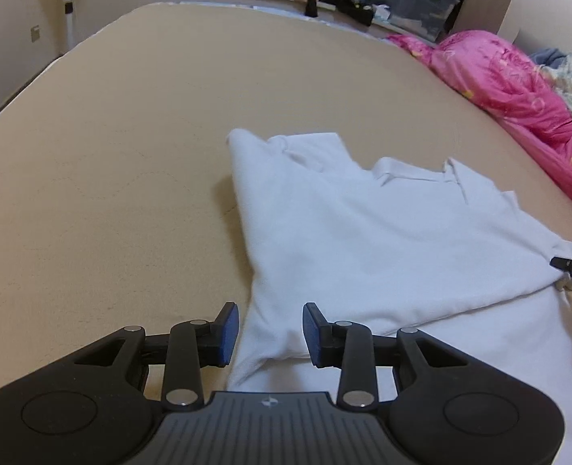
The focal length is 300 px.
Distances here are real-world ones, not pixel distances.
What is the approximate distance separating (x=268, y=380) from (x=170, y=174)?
0.195 metres

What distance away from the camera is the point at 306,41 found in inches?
28.75

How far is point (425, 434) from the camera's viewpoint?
45 mm

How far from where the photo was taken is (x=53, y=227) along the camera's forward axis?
0.190 m

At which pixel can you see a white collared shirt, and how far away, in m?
(361, 230), 0.250 m

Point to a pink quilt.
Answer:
[514,76]

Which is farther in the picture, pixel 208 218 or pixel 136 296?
pixel 208 218

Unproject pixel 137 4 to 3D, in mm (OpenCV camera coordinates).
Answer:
(-829, -1310, 1184)

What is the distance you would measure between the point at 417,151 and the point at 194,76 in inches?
14.39

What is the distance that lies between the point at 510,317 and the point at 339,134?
30.7 centimetres

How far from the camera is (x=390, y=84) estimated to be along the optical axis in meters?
0.639

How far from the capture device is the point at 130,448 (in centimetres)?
4.0

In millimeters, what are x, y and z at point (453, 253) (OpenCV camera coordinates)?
(171, 21, 272)

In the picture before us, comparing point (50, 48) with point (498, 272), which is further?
point (50, 48)

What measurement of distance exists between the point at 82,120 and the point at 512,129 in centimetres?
120.4

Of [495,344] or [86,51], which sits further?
[86,51]

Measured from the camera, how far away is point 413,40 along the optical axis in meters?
1.180

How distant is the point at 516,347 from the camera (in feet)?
0.705

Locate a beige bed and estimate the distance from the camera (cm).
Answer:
(99, 169), 24.2 cm

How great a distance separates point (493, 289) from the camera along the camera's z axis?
0.251 metres
